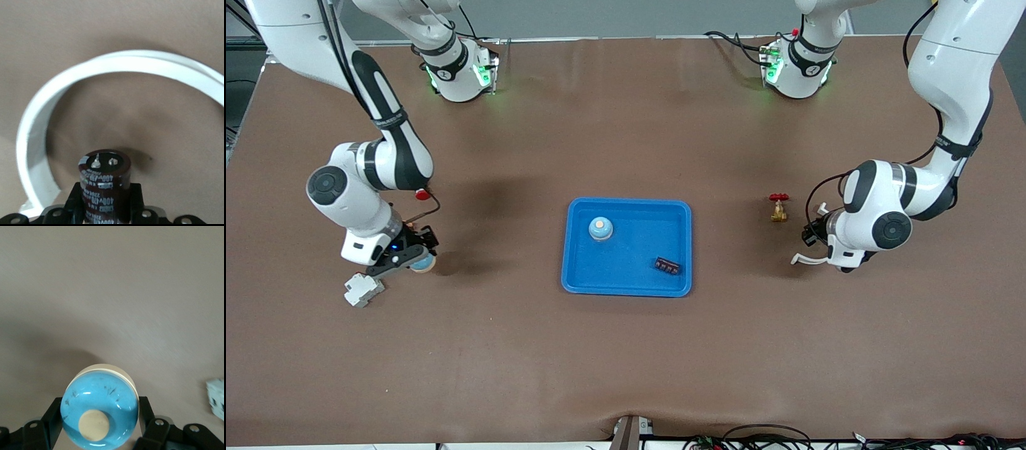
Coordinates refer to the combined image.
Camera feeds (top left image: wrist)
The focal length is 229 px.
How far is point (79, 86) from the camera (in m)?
0.146
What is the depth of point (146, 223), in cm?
10.9
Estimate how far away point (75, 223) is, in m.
0.125
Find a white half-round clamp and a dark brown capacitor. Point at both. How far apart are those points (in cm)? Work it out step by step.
White half-round clamp: pixel (167, 64), depth ≈ 10.4 cm
Dark brown capacitor: pixel (103, 191), depth ≈ 12.6 cm
Gap across the image ≈ 7.2 cm
Depth gap = 12.6 - 10.4 = 2.2 cm
Total distance = sqrt(gap across the image^2 + depth gap^2) = sqrt(7.2^2 + 2.2^2) = 7.5 cm
